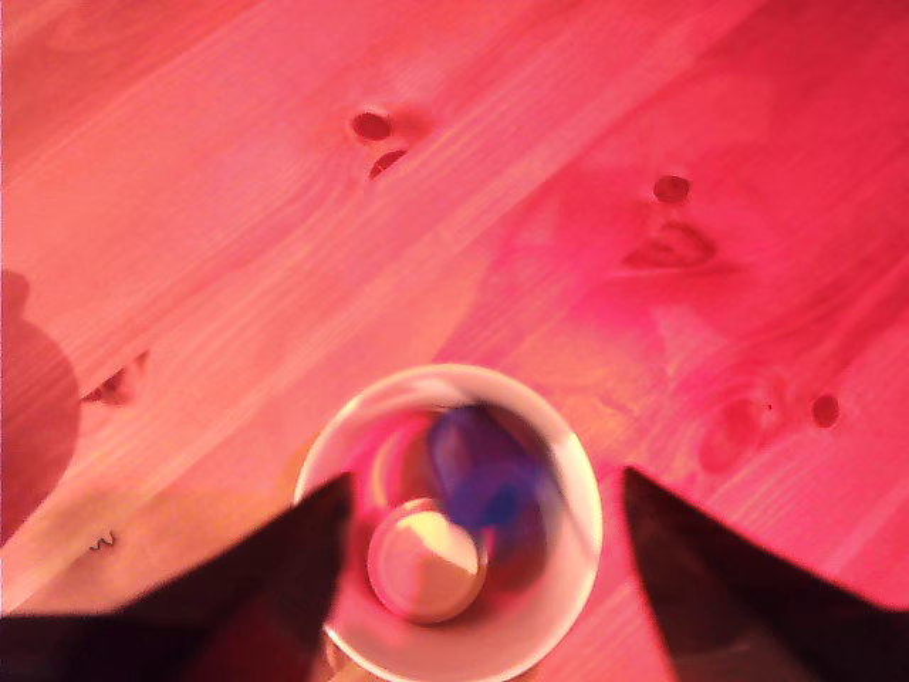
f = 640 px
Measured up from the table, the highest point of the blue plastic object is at 6 centimetres.
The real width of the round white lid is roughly 4 centimetres.
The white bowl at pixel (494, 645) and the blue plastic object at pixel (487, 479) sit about 4 centimetres from each other.
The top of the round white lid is 5 centimetres above the table.
